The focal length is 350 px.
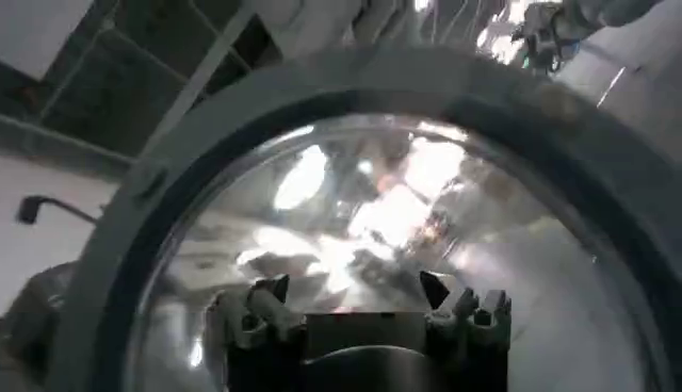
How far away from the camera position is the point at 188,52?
12.525 ft

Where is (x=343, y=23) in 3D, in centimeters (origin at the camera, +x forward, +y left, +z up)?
(486.1, -2.1, 245.0)

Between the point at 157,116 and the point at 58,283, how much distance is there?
161.65 inches

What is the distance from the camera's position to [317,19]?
14.219 feet

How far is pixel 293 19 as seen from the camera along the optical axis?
13.197ft

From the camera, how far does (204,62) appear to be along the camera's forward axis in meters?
4.060

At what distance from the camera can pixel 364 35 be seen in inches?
247.16

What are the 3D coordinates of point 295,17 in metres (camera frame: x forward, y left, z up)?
(4.023, 0.533, 2.102)

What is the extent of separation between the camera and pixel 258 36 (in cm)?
462.3

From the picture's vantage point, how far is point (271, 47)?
495.5 centimetres

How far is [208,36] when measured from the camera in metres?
3.878

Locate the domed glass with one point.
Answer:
[373, 234]
